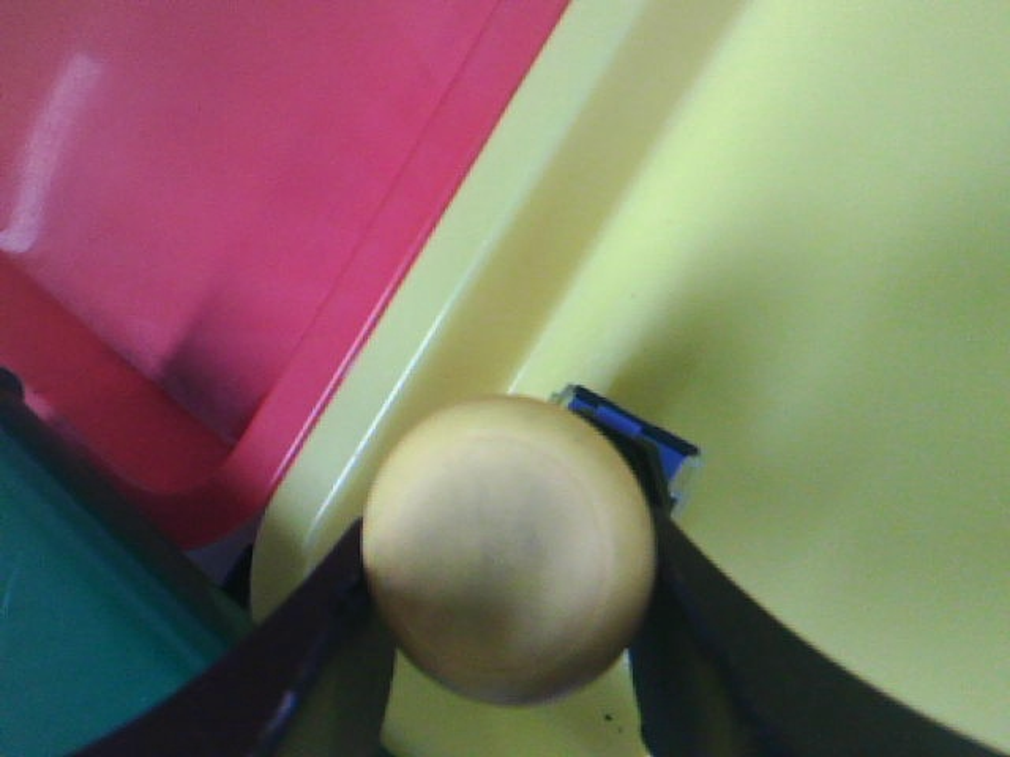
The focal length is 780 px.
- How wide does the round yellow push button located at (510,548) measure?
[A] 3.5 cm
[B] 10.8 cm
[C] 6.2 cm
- A
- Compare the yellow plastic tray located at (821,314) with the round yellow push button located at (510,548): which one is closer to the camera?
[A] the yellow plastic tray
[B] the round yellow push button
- B
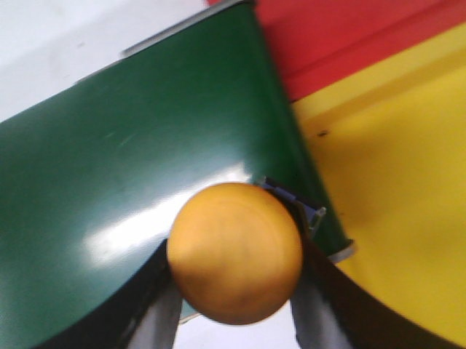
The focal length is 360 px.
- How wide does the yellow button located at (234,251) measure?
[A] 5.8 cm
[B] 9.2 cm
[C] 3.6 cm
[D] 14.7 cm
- C
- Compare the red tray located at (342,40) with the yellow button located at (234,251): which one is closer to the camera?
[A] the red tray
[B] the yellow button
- B
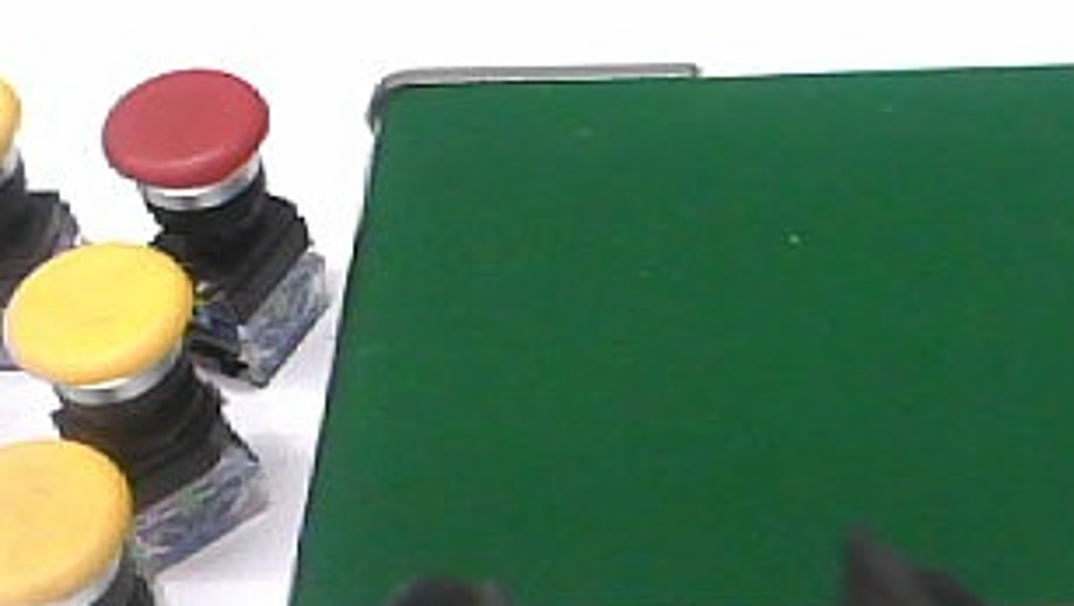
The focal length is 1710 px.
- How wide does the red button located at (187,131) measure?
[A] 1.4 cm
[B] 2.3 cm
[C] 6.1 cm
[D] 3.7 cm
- D
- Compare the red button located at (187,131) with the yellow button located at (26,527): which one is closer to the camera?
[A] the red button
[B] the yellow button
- B
